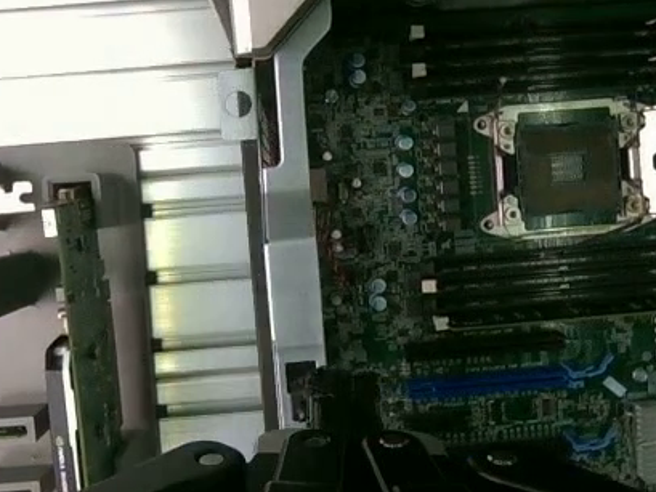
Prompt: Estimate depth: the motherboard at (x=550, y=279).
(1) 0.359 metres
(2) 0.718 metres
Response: 1

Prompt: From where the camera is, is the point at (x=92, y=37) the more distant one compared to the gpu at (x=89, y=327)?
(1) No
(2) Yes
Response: 2

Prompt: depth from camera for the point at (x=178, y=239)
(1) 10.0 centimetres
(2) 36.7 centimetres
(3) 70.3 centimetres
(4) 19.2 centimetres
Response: 2

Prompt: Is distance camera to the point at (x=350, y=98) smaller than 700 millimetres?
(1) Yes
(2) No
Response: 1

